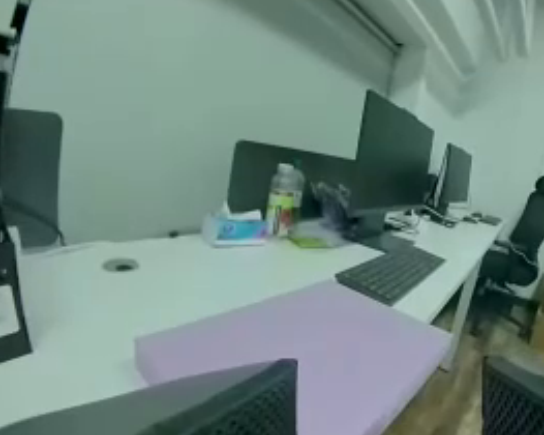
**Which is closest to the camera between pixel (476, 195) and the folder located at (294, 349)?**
The folder located at (294, 349) is nearer the lens.

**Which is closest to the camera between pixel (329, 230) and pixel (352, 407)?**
Pixel (352, 407) is nearer the lens.

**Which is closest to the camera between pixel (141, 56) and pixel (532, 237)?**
Pixel (141, 56) is nearer the lens.

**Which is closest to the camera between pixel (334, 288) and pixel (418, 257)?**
Pixel (334, 288) is nearer the lens.

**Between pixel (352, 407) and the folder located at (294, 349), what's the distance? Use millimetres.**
approx 102 mm

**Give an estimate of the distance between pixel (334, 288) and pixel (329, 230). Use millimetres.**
Somewhere around 529 mm.

